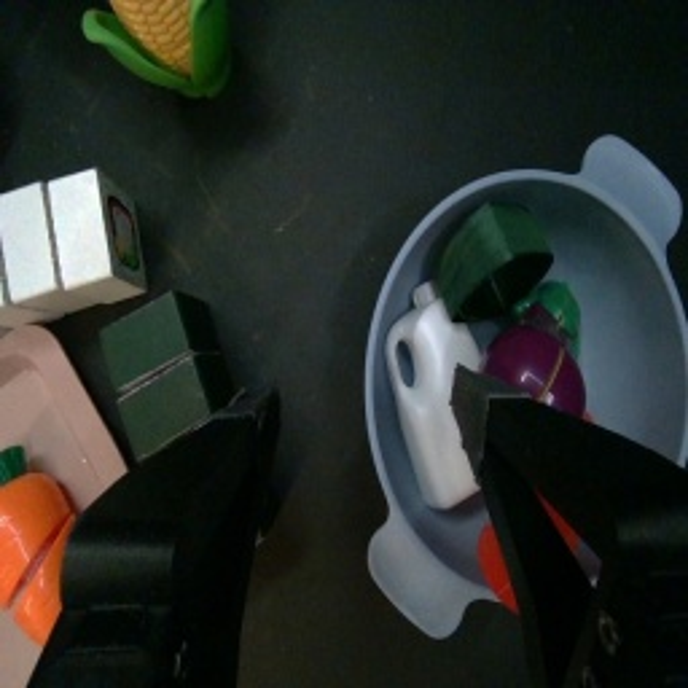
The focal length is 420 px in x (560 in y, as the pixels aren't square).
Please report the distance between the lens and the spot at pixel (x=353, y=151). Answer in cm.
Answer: 24.6
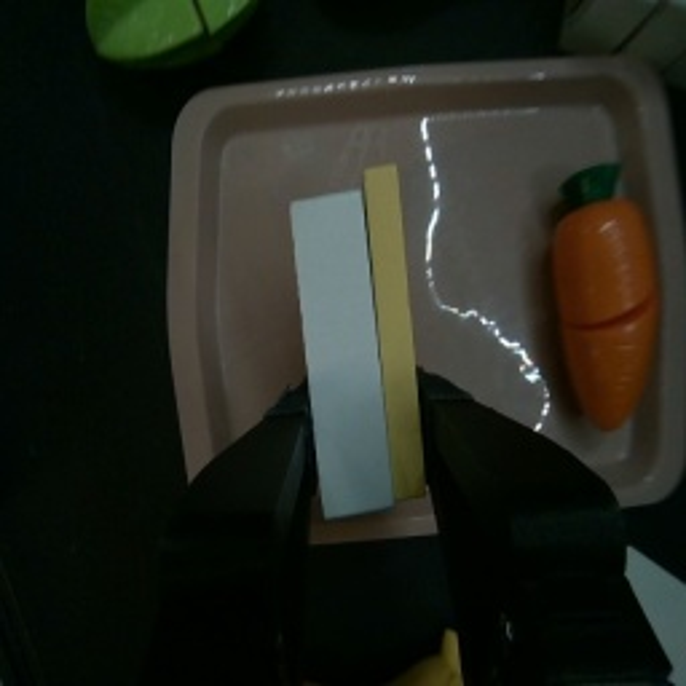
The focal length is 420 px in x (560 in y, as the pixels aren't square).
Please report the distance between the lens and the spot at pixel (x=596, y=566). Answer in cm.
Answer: 7.1
